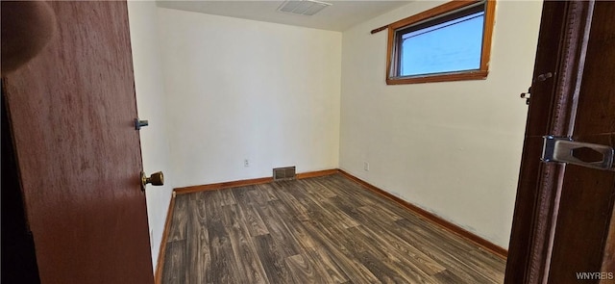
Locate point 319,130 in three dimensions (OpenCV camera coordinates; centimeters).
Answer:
(18, -17, 400)

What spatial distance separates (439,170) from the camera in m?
2.55

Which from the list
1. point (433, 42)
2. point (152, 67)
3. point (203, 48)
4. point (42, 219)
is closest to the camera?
point (42, 219)

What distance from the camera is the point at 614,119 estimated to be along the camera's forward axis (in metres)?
0.39

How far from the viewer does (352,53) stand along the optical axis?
3.67 metres

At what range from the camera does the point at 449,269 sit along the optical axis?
189 centimetres

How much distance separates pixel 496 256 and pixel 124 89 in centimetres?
253

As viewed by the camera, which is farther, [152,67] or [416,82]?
[416,82]

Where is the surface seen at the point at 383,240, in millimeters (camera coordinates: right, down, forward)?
(637, 818, 2266)

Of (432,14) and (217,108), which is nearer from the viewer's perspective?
(432,14)

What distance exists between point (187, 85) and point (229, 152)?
95 cm

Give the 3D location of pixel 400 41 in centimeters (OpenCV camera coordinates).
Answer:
(101, -109, 296)

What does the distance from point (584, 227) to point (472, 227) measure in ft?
7.08

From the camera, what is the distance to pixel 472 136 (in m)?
2.24

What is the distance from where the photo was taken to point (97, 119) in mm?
570

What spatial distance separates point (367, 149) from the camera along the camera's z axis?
11.5ft

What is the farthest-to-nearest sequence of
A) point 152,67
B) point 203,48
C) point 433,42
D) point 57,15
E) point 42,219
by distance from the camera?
point 203,48, point 433,42, point 152,67, point 57,15, point 42,219

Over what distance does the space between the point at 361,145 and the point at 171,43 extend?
257 cm

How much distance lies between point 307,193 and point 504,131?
6.92 ft

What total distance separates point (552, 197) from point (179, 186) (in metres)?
3.49

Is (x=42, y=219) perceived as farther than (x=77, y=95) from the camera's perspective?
No

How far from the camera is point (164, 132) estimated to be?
8.97 ft

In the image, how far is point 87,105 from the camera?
524mm
